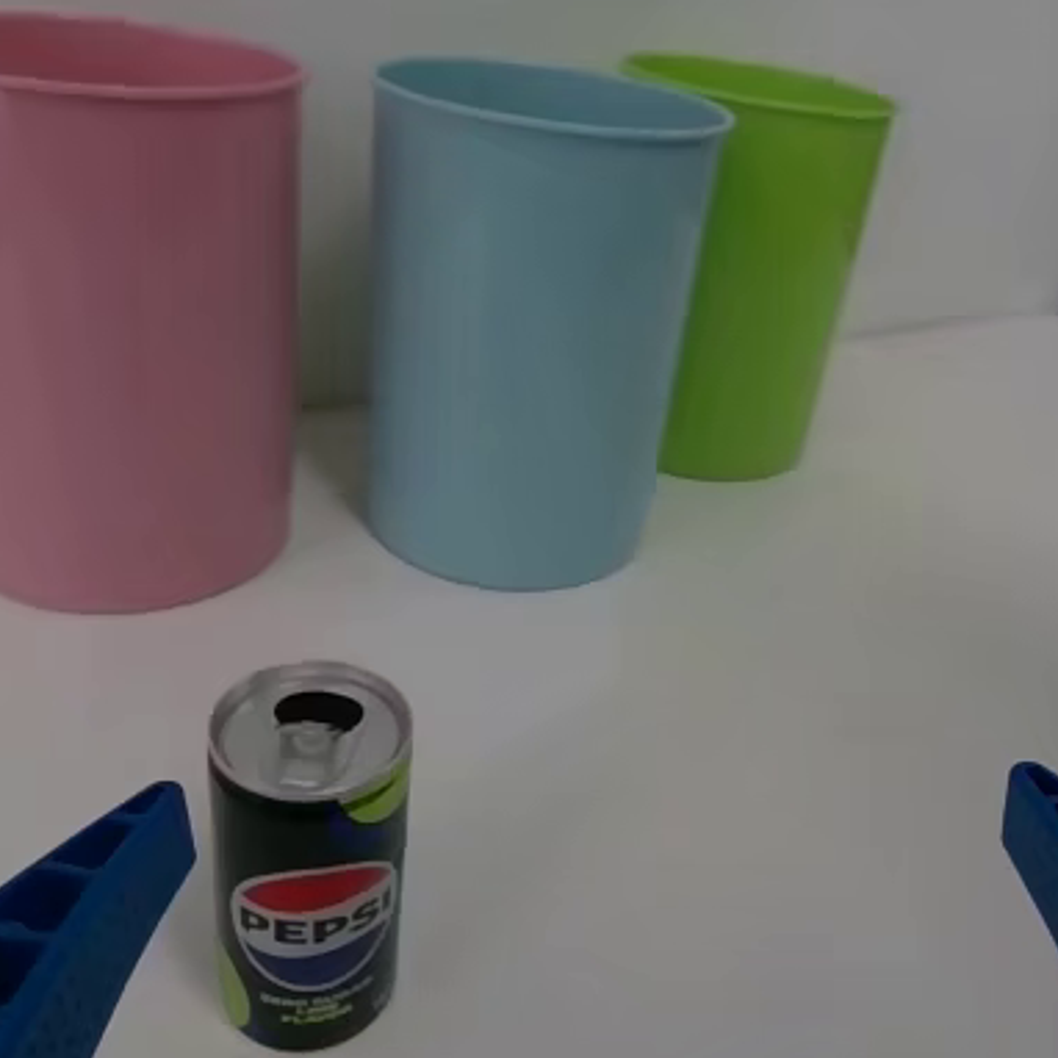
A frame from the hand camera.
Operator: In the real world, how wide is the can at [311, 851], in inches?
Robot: I'd estimate 1.9 inches.
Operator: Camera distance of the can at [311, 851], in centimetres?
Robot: About 27.3 centimetres.
